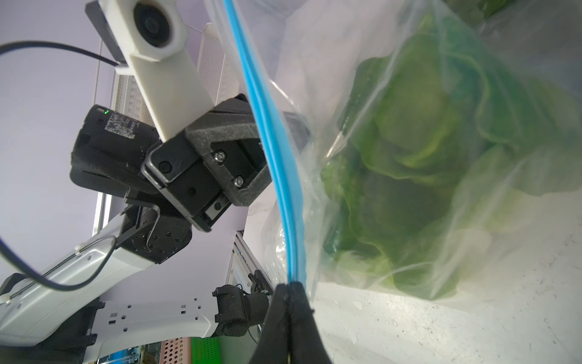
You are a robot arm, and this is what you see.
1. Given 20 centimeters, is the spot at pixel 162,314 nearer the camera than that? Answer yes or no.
No.
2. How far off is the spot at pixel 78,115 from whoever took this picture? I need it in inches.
Approximately 19.4 inches.
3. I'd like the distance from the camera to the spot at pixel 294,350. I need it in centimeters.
Close to 6.0 centimeters.
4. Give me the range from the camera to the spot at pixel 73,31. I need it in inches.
It's about 18.2 inches away.
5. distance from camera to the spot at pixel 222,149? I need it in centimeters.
Maybe 13.8 centimeters.
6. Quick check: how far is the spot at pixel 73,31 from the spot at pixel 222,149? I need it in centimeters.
That's roughly 62.3 centimeters.
